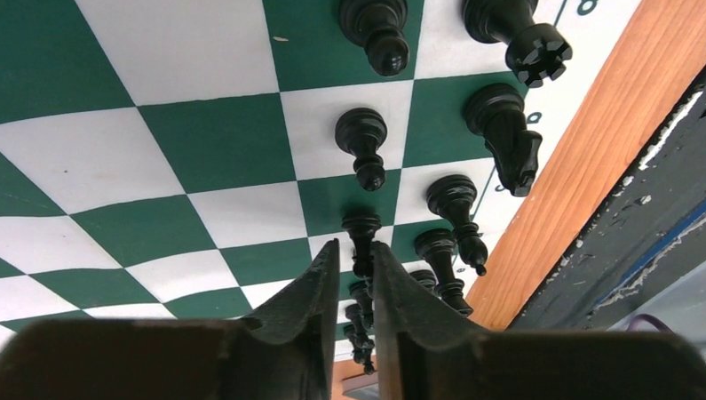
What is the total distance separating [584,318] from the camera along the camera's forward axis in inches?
13.41

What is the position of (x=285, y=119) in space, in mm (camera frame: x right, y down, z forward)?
(-19, -23, 111)

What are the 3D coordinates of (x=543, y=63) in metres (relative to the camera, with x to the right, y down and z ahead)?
(0.039, -0.028, 0.078)

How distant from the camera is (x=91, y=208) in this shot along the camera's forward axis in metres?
0.127

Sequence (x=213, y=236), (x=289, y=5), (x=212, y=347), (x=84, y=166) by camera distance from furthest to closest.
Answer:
(x=213, y=236), (x=84, y=166), (x=289, y=5), (x=212, y=347)

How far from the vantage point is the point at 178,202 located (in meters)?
0.131

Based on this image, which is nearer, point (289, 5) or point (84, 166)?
point (289, 5)

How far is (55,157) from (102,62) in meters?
0.038

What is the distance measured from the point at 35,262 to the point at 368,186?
0.438 feet

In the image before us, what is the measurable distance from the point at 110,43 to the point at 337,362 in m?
0.309

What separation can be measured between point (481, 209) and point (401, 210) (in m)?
0.037

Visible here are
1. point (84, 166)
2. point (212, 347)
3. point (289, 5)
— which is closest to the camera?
point (212, 347)

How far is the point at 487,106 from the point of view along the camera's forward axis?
11.1 cm

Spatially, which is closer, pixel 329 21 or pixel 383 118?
pixel 329 21

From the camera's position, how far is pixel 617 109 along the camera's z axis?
0.431ft

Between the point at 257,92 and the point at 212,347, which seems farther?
the point at 257,92

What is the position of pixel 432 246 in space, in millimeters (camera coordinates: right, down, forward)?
(36, 21, 171)

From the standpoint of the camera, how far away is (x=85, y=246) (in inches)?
5.63

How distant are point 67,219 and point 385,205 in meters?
0.111

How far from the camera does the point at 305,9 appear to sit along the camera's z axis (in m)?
0.086

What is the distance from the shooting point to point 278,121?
0.363 ft

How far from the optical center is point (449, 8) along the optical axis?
91 millimetres

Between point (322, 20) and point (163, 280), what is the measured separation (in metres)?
0.137
